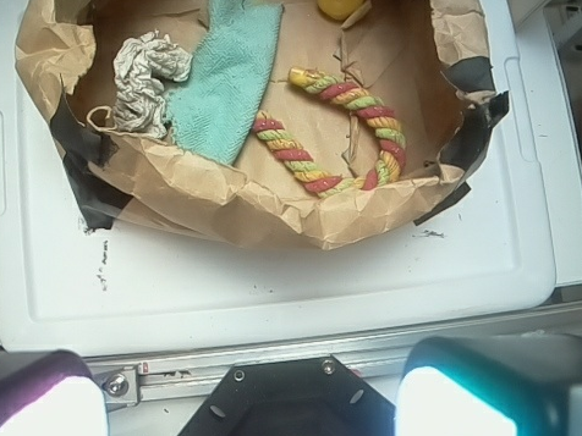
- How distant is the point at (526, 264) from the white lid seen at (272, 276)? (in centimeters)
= 18.3
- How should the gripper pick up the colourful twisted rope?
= Pinch it across its thickness at one section and lift it slowly, so it doesn't snag on the paper.
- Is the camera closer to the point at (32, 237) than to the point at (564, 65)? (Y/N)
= Y.
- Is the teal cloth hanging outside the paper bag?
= No, the teal cloth is inside the paper bag.
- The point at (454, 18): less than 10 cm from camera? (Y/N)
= N.
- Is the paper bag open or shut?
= The paper bag is open at the top.
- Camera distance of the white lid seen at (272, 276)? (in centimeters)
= 28.7
